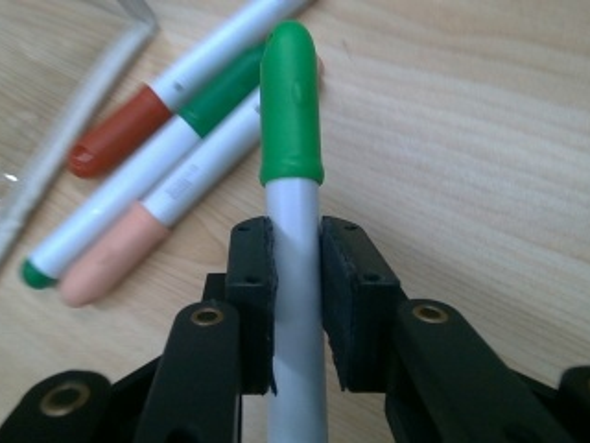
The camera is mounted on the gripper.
Operator: Camera distance of the green-capped marker at pixel <292, 185>? Use a full sentence.
Robot: From where the picture was taken, the green-capped marker at pixel <292, 185> is about 3.9 in away.
Operator: What's the distance to pixel <362, 137> from the camera position? Tell me briefly.
Robot: The scene depth at pixel <362, 137> is 6.3 in.
Operator: Less than 3.1 in between the lens and pixel <489, 233>?
Robot: no
Operator: What depth does the camera see pixel <474, 226> at? Tell me briefly.
Robot: Pixel <474, 226> sits 5.9 in from the camera.
Operator: how far is pixel <39, 242> from the green-capped marker at pixel <292, 185> in real life
Use a full sentence.
Robot: The direct distance between the green-capped marker at pixel <292, 185> and pixel <39, 242> works out to 4.9 in.
Operator: depth of pixel <196, 207>
Use a full sentence.
Robot: In this image, the depth of pixel <196, 207> is roughly 6.2 in.
